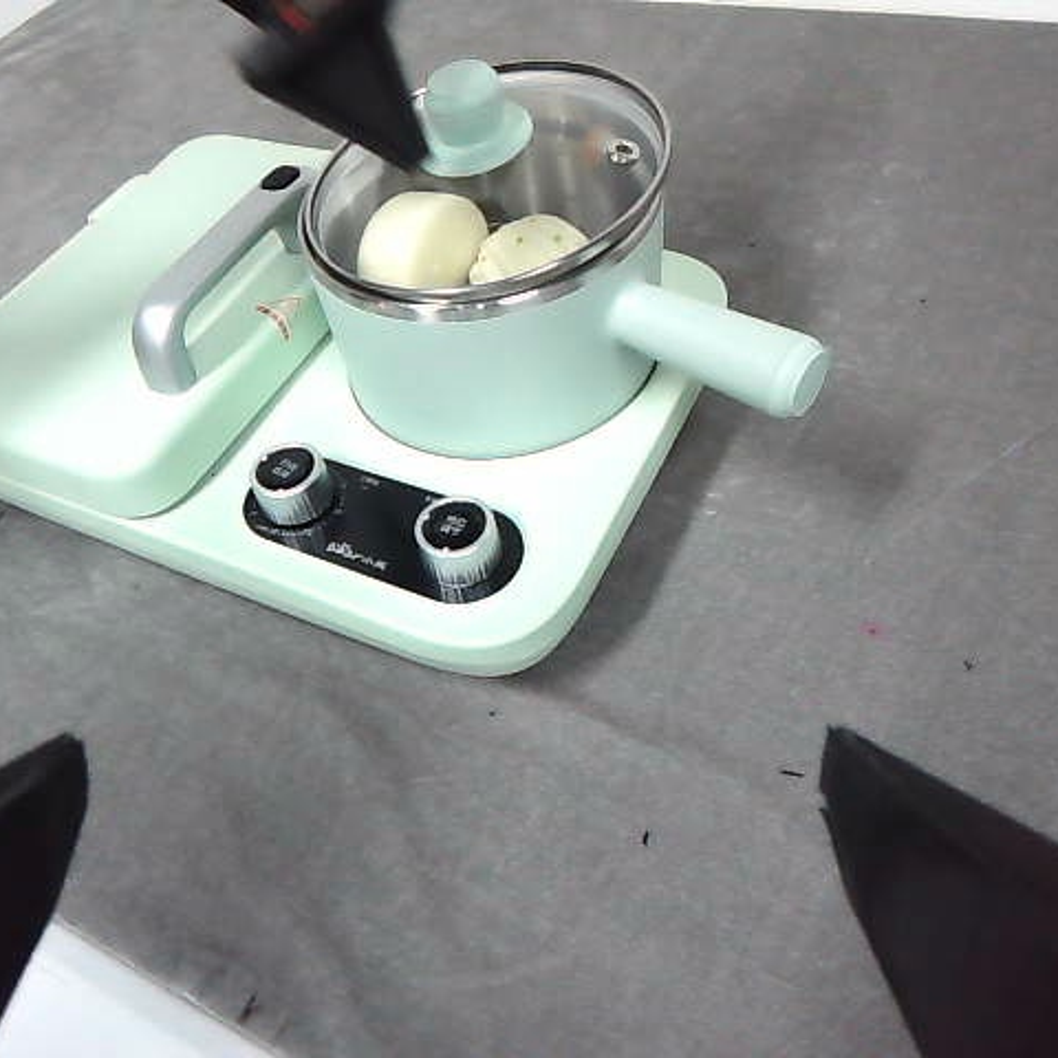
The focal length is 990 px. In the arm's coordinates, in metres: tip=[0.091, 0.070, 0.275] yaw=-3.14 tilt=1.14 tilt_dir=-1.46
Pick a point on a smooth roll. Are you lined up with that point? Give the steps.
Smooth roll: pixel (424, 236)
Going straight down, the gripper lands: below the picture
Error right in the picture ≈ -0.039 m
Error up in the picture ≈ 0.326 m
Picture right, in the arm's axes = (cos(yaw), sin(yaw)) = (cos(-3.14), sin(-3.14)) = (-1.000, -0.002)
Picture up, in the arm's axes = (-sin(yaw), cos(yaw)) = (0.002, -1.000)
Move = error right × picture right + error up × picture up = -0.039 × (-1.000, -0.002) + 0.326 × (0.002, -1.000) = (0.040, -0.326) m
Goal = tip + move = (0.091, 0.070) + (0.040, -0.326) = (0.131, -0.256) m
Distance to move = √(0.040² + (-0.326)²) = 0.328 m
Lined up (within 0.02 m)? 0.328 ≥ 0.02, so no
